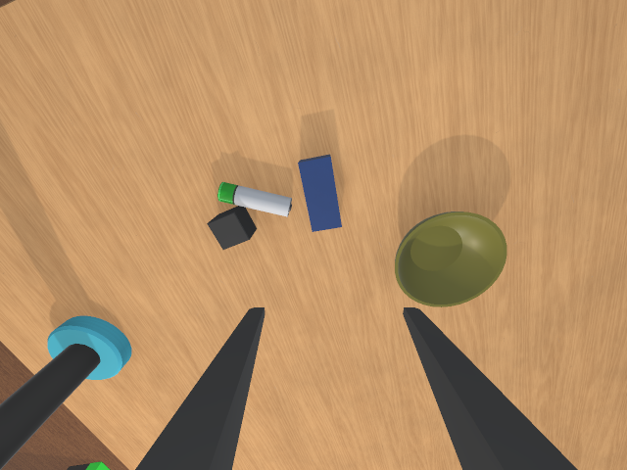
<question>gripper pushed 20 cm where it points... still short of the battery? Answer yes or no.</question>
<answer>no</answer>
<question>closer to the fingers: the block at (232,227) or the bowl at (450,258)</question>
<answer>Of the block at (232,227) and the bowl, the one closer to the gripper's fingertips is the block.</answer>
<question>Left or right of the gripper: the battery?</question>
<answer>To bring the tool in line with the battery, nudge it left.</answer>
